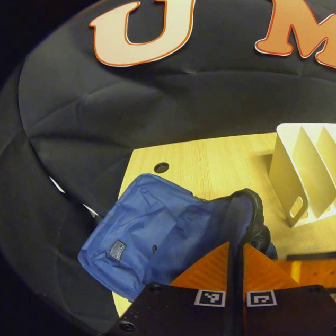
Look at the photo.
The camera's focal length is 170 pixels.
**Using depth, how far is the bookshelf located at (312, 172) from the table located at (216, 164)? (Unit: centimeters) Round it.**
About 31 cm.

**Depth reading at the bookshelf located at (312, 172)? (Unit: centimeters) Round it.**
About 31 cm.

**which is nearer, the spot at pixel (291, 106) or the schoolbag located at (147, 236)**
The schoolbag located at (147, 236).

